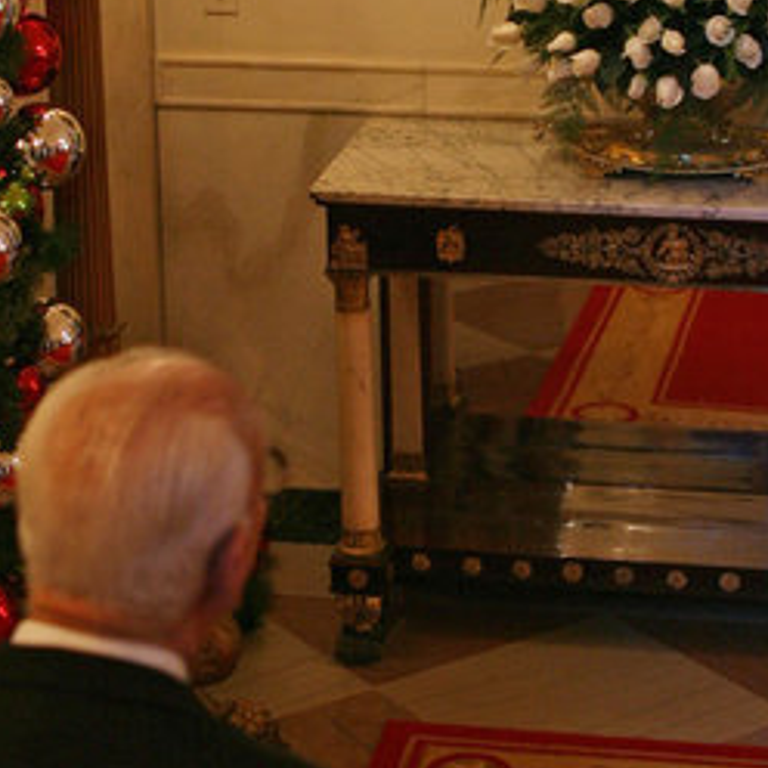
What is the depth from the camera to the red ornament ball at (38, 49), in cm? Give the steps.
Edge pixels: (34, 13), (33, 95)
True size parallel to the image plane ≈ 14.5 cm
Apparent size = sqrt((34 - 33)^2 + (95 - 13)^2) = 82 px
Focal length ≈ 2540 px
Depth = focal length * true size / apparent size = 2540 * 14.5 / 82 = 449.1 cm
